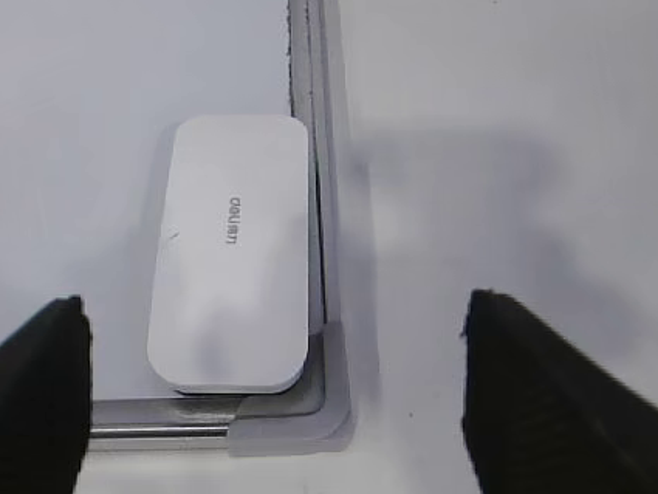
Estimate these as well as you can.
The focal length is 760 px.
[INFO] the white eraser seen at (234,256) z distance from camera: 30 centimeters
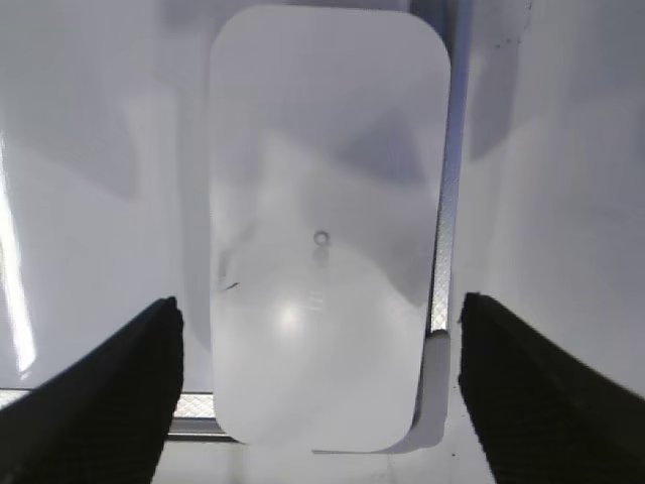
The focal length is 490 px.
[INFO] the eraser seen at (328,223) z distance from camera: 13 centimeters
